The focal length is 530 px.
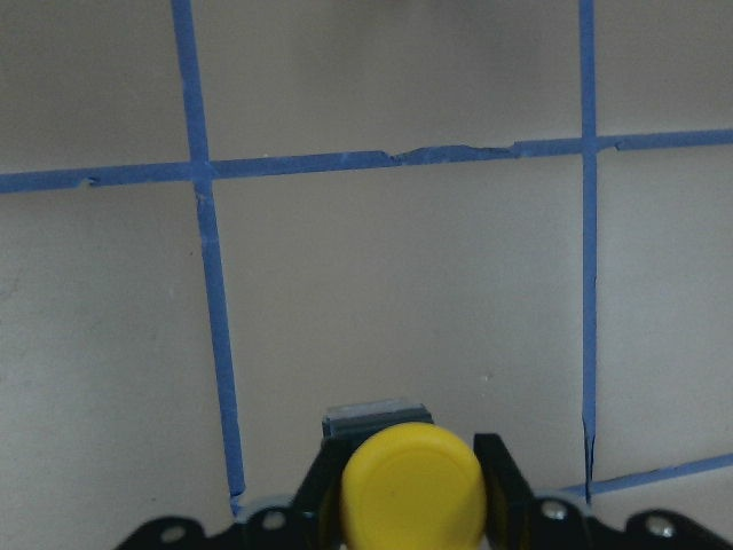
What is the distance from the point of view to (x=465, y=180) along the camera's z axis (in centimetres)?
32.5

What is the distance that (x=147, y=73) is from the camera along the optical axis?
28.4 centimetres

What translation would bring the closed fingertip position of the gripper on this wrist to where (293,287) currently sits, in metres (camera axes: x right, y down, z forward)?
(-0.056, -0.051, 0.156)

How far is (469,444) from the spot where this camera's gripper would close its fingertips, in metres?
0.208

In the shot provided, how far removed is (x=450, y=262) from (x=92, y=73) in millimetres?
226

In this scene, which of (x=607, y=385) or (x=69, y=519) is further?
(x=607, y=385)

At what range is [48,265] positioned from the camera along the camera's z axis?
0.949ft

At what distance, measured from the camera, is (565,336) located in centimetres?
35.5

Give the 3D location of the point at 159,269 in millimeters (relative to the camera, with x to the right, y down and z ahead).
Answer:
(-118, -3, 301)

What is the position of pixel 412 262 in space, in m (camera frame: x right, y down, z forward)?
(0.027, -0.007, 0.327)

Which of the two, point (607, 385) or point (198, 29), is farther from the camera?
point (607, 385)

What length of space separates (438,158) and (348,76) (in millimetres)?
70

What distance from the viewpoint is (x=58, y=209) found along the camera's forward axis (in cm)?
28.6

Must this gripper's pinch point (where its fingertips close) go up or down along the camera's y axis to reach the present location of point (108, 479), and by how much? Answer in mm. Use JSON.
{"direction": "down", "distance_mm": 63}

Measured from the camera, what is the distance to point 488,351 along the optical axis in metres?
0.346

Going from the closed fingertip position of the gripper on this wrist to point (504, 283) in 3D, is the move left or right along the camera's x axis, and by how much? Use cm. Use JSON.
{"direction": "right", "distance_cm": 7.5}

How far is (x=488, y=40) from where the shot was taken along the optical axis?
1.031 ft

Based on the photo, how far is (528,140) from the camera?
1.078 feet

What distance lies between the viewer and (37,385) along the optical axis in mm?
298

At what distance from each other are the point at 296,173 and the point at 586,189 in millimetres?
185

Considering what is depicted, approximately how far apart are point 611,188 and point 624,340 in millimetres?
105

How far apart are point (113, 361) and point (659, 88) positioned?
0.373 metres

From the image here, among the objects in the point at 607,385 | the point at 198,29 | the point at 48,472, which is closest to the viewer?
the point at 198,29

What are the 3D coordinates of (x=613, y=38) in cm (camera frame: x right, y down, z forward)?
(15.1, -14.6, 32.8)

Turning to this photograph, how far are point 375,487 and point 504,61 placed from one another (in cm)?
27.0

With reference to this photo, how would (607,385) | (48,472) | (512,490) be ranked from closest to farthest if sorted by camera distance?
(512,490) → (48,472) → (607,385)
